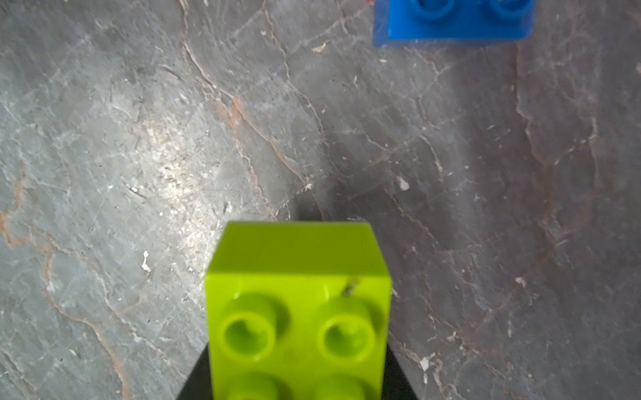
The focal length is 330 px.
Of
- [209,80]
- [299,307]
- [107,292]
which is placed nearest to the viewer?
[299,307]

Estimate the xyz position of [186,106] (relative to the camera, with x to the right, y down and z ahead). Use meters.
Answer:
(-0.048, -0.031, 0.110)

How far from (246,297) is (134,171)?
0.264 ft

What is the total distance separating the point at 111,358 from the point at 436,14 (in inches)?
6.55

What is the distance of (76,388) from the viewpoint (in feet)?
0.469

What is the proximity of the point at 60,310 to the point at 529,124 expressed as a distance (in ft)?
0.631

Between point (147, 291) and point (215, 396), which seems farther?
point (147, 291)

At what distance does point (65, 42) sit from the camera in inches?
3.99

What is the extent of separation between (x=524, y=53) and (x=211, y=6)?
0.106 metres

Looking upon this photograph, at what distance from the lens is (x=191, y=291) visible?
0.131 m

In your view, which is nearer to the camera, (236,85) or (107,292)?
(236,85)

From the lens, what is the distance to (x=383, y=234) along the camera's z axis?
0.128m

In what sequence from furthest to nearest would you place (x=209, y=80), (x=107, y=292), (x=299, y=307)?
1. (x=107, y=292)
2. (x=209, y=80)
3. (x=299, y=307)

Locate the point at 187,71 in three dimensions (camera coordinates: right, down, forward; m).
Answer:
(-0.047, -0.042, 0.106)

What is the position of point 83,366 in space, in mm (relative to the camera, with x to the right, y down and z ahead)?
(-102, 66, 140)

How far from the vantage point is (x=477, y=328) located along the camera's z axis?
141 mm

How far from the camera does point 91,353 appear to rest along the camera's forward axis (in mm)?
138

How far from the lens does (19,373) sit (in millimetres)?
140

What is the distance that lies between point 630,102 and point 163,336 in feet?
0.624

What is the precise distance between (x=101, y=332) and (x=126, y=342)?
1.1cm

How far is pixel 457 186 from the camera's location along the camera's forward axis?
0.123 metres

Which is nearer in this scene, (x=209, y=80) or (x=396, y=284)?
(x=209, y=80)

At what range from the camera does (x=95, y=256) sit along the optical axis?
125 mm
